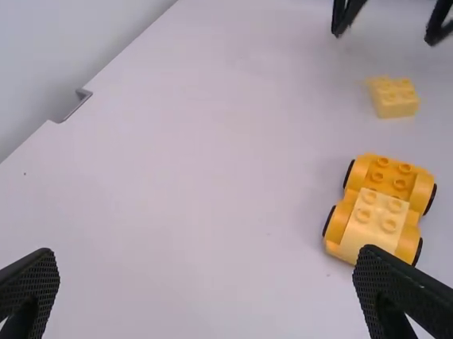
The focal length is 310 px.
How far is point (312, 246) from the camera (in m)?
0.246
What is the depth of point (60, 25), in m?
0.435
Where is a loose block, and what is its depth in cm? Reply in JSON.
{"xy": [394, 98], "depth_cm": 29.4}
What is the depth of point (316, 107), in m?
0.334
